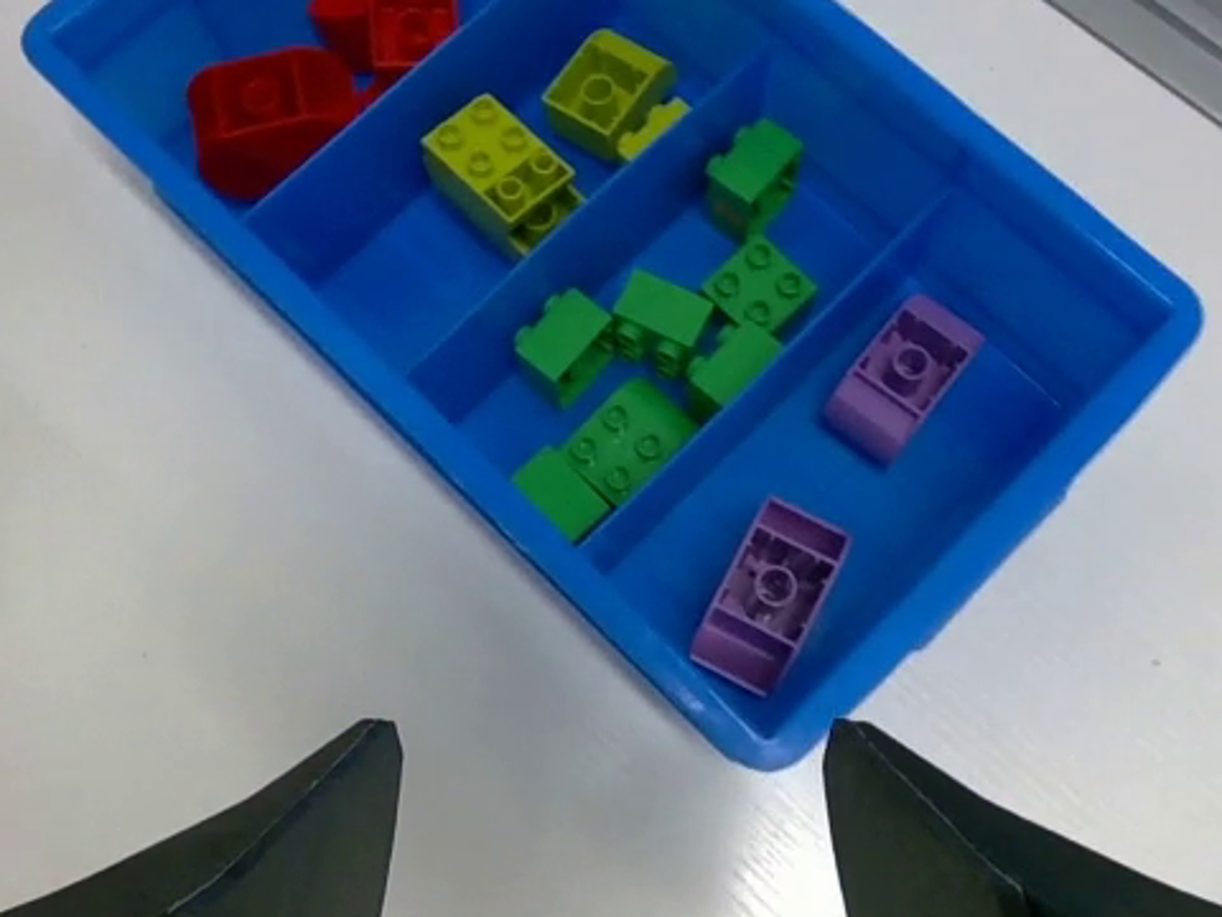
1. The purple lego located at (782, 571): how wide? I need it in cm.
3.2 cm
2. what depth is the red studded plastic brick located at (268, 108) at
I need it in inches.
14.2 in
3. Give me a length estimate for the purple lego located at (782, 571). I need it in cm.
6.3 cm
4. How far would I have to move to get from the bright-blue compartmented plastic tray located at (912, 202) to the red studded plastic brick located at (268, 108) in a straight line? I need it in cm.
23.4 cm
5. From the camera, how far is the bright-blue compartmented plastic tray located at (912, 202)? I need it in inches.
13.8 in
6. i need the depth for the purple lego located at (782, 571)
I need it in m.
0.325 m
